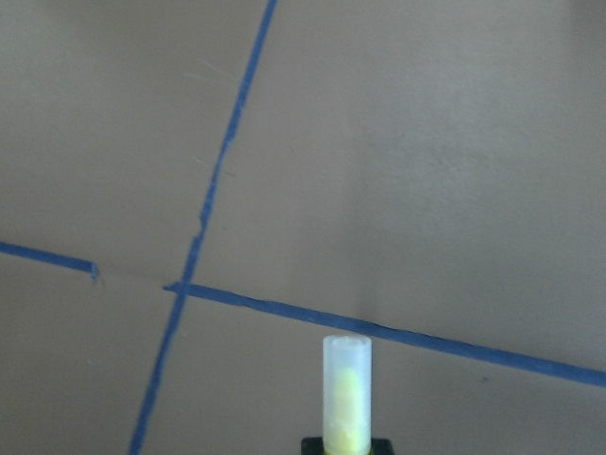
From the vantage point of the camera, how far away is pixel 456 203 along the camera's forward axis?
359mm

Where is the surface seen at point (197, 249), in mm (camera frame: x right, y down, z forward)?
(-91, 19, 390)

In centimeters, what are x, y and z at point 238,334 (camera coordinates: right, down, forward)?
(-5.2, 8.6, 36.0)

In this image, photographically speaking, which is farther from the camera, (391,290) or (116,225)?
(116,225)

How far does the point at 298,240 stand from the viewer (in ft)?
1.23

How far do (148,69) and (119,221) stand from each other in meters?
0.17

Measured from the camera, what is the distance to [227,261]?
1.249ft

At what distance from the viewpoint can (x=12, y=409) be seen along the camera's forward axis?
0.38m

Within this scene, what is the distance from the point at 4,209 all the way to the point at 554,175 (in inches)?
19.75

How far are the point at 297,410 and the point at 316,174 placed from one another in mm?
192

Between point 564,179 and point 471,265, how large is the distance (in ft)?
0.33

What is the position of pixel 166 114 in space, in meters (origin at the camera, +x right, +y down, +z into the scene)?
(-0.134, -0.111, 0.441)

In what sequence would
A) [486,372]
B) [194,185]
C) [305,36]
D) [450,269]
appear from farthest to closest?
[305,36], [194,185], [450,269], [486,372]

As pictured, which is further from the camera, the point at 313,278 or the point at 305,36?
the point at 305,36

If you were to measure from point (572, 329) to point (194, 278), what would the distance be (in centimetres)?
29.3

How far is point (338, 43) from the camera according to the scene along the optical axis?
0.43 meters

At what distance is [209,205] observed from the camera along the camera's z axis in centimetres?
40.1

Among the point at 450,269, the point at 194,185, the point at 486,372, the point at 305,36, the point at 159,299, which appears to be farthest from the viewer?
the point at 305,36

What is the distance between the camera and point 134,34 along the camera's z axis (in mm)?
481

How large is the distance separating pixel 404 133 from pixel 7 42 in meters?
0.47

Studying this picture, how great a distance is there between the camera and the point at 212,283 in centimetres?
37.7

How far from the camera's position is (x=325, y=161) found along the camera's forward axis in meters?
0.39

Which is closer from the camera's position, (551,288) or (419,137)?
(551,288)
